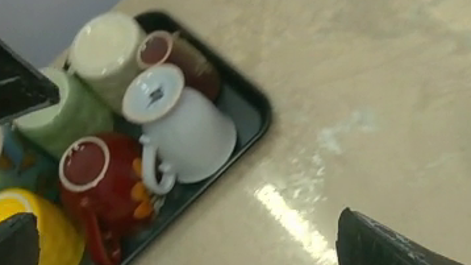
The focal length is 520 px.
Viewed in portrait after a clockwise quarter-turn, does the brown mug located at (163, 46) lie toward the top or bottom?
top
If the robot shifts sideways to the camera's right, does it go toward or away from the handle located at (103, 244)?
away from
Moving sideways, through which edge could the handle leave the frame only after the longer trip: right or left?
right
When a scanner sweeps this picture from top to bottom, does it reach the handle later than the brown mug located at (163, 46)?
yes
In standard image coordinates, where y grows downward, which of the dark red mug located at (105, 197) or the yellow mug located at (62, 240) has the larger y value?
the yellow mug
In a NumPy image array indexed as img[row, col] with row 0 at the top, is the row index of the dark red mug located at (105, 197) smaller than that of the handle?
yes
